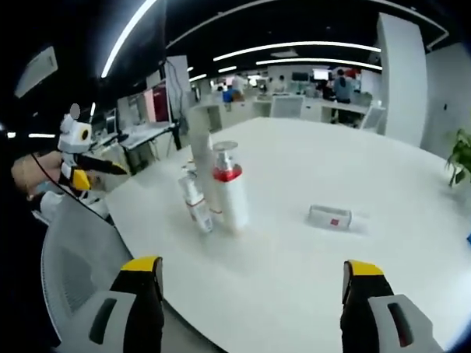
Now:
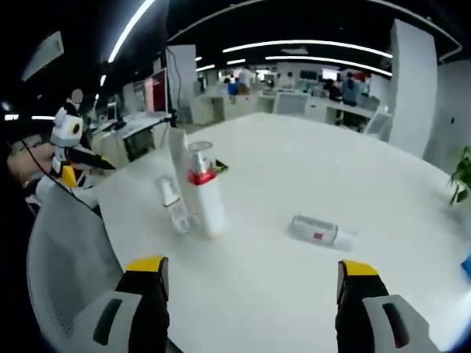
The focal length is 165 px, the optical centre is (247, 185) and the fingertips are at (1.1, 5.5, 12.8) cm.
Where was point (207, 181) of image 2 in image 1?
[233, 178]
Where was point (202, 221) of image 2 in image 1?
[227, 218]
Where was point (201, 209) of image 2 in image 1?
[227, 206]
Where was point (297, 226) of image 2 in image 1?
[314, 215]
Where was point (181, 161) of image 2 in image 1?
[204, 161]
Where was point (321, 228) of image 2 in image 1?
[336, 215]
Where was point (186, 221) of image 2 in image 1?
[210, 220]
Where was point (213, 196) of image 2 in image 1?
[238, 193]
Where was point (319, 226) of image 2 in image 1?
[334, 213]
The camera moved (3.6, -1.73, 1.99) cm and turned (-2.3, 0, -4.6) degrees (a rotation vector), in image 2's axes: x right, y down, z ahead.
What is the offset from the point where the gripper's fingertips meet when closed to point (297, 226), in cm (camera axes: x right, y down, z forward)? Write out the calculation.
Match in image 1: (314, 215)
Lens distortion: too large to triangulate
Depth by eye ≈ 27.3 cm
Right of the camera ≈ 8.6 cm
Down from the camera ≈ 7.2 cm
From the fingertips = (right, down, depth) - fingertips = (8.6, 7.2, 27.3) - (1.1, 5.5, 12.8) = (7.5, 1.7, 14.5) cm
If I closed now, would that point be between the fingertips? no
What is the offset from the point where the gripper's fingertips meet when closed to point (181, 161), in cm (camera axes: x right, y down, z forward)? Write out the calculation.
Match in image 1: (204, 161)
Lens distortion: too large to triangulate
Depth by eye ≈ 23.4 cm
Right of the camera ≈ -10.2 cm
Down from the camera ≈ -3.7 cm
From the fingertips = (right, down, depth) - fingertips = (-10.2, -3.7, 23.4) - (1.1, 5.5, 12.8) = (-11.3, -9.2, 10.6) cm
If I closed now, would that point be between the fingertips? no
